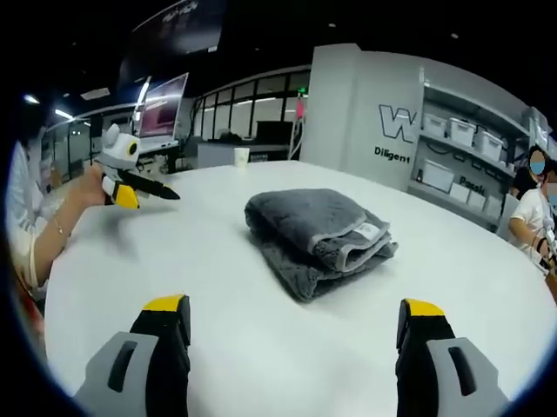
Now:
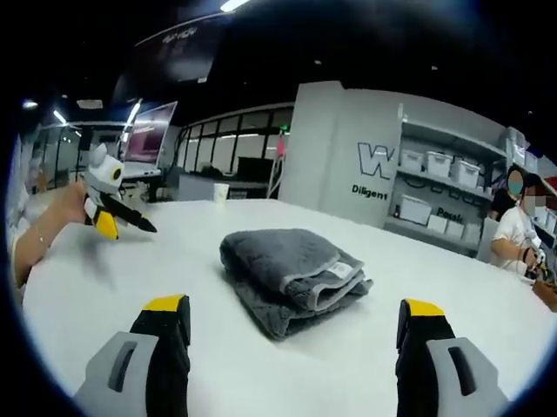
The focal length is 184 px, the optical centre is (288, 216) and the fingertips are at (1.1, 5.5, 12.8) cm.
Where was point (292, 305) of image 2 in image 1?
[320, 266]
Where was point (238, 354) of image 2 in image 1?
[264, 318]
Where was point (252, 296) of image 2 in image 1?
[280, 257]
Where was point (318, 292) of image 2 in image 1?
[346, 252]
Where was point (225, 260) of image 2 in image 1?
[251, 222]
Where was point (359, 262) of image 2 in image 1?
[385, 224]
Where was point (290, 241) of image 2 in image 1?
[317, 201]
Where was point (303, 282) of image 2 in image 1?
[331, 242]
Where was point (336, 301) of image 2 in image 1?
[363, 263]
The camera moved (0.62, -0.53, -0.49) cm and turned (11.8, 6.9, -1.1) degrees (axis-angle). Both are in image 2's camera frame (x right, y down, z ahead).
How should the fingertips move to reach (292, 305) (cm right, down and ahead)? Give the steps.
Match in image 1: (320, 266)
Lens distortion: small
With the camera's turn undone = (320, 266) rotated by (-11.8, -6.9, 1.1) degrees = (298, 309)
Parallax in x = 298 - 292 = 6 px, too small to triangulate
Depth by eye: about 18.0 cm
Right of the camera: about 0.4 cm
Down from the camera: about 9.6 cm
From the fingertips = (right, down, depth) - fingertips = (0.4, 9.6, 18.0) - (1.1, 5.5, 12.8) = (-0.7, 4.1, 5.2) cm
Between the fingers? no
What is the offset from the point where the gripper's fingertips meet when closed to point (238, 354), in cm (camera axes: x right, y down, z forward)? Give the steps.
Match in image 1: (264, 318)
Lens distortion: too large to triangulate
Depth by eye: about 13.7 cm
Right of the camera: about -4.9 cm
Down from the camera: about 13.6 cm
From the fingertips = (right, down, depth) - fingertips = (-4.9, 13.6, 13.7) - (1.1, 5.5, 12.8) = (-6.0, 8.1, 0.9) cm
Between the fingers? no
